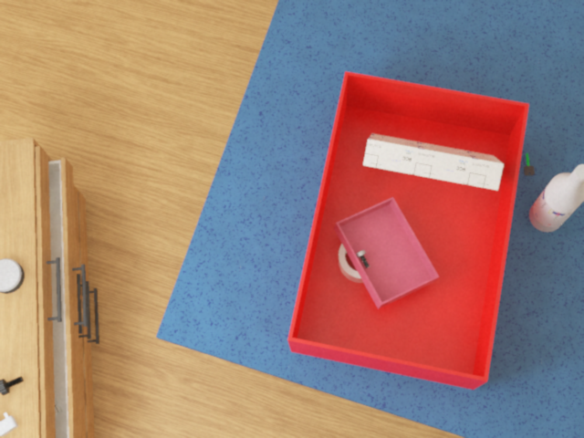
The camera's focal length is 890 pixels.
Operator: Compute the depth of the box at pixel (433,161) in camera coordinates. (Unit: meters)
Robot: Depth: 1.83 m.
Operator: What distance is the spot at pixel (109,419) from the camera at in meters?
Robot: Around 2.63 m.
Operator: dist the box at pixel (433,161) to the tray at pixel (386,252) in meters?
Robot: Approximately 0.24 m.
Operator: What distance separates the bottle at pixel (558,200) from the camera in meters?
Robot: I'd estimate 1.81 m.
Operator: How far from the camera would you say the spot at pixel (422,182) is in meters?
Robot: Roughly 2.03 m.
Operator: nearer the camera? the spot at pixel (426,436) or the tray at pixel (386,252)
Robot: The tray at pixel (386,252) is closer.
